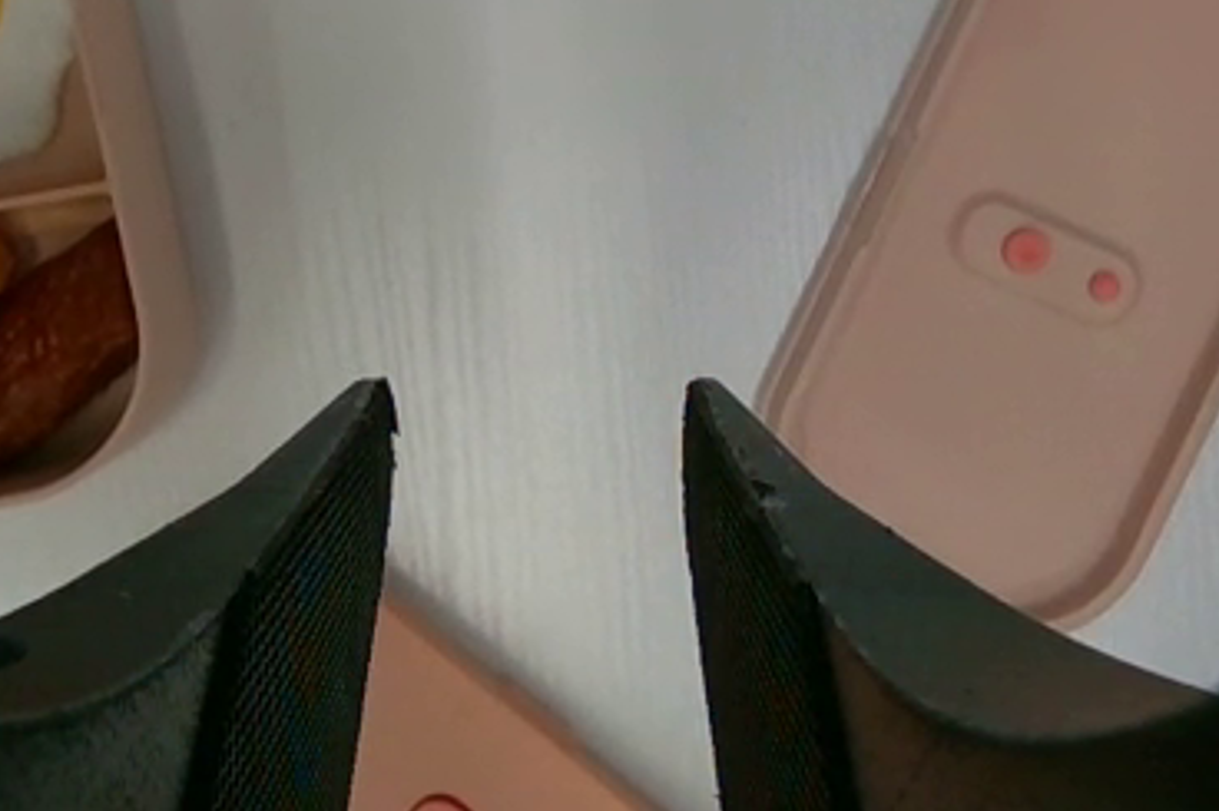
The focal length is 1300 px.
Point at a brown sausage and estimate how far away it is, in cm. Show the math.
Position in the image: (54, 339)
Opposite edges: (0, 300), (84, 398)
Size in pixels = √((84 − 0)² + (398 − 300)²) = 129 px
Real size ≈ 3.2 cm
Depth = focal length × real size / size in pixels = 1300 × 3.2 / 129 = 32.2 cm
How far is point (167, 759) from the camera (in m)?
0.062
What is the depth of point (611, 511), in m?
0.332
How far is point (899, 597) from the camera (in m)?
0.086
